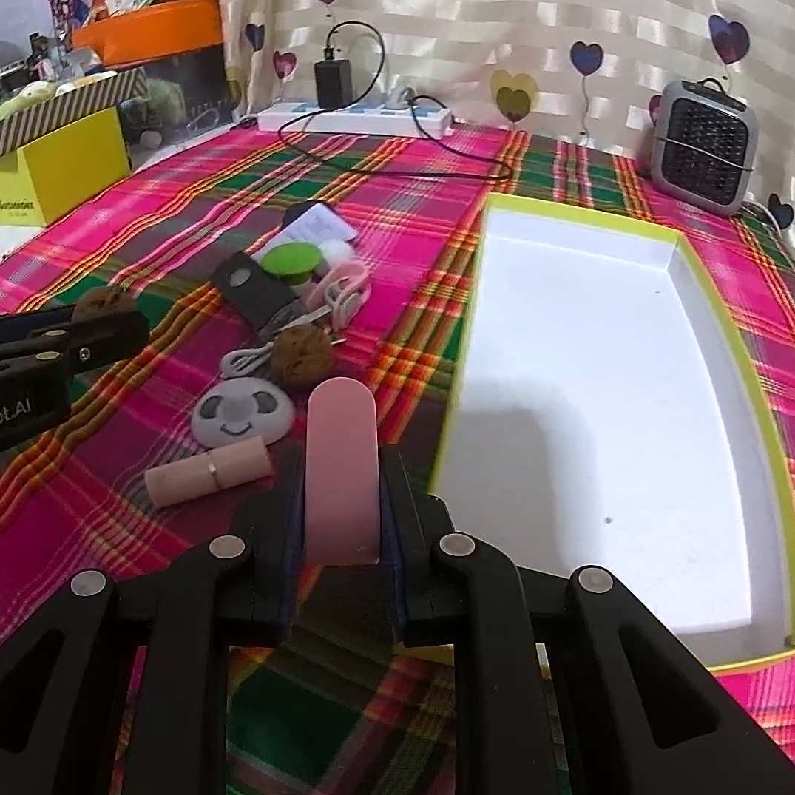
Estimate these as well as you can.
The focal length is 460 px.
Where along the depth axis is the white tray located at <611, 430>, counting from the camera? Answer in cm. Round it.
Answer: 18 cm
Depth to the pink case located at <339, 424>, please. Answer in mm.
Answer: 114 mm
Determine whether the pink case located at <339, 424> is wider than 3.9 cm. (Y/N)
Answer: N
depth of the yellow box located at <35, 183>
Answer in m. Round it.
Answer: 0.38 m
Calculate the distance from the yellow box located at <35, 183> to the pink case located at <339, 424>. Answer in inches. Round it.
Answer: 18 in
